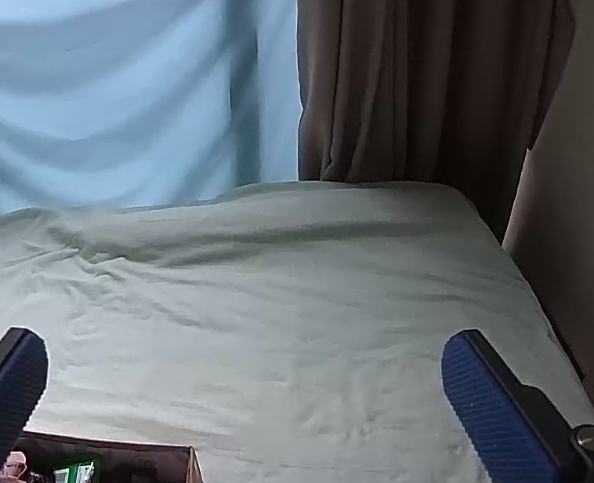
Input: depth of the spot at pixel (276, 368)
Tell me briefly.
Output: About 65.5 centimeters from the camera.
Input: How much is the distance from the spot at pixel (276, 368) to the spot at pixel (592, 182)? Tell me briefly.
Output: It comes to 64.0 centimeters.
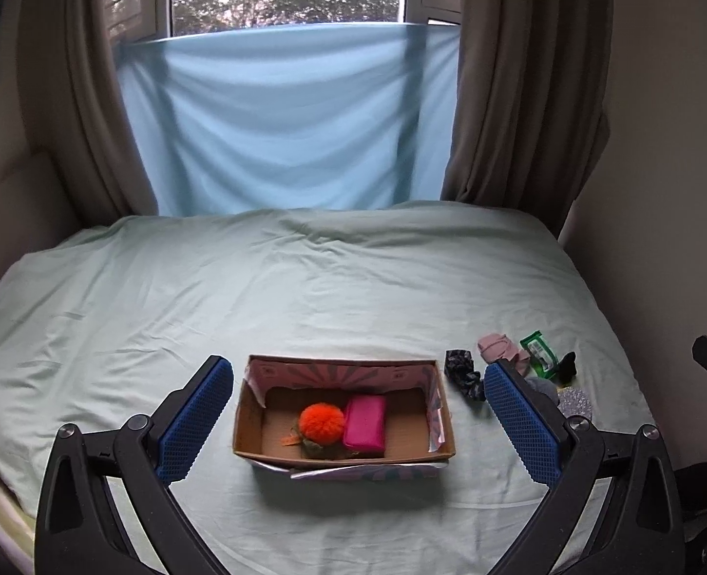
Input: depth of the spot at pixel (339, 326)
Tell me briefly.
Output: About 62.3 centimeters from the camera.
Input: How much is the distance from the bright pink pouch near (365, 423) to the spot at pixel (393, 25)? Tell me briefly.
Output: It comes to 106.0 centimeters.
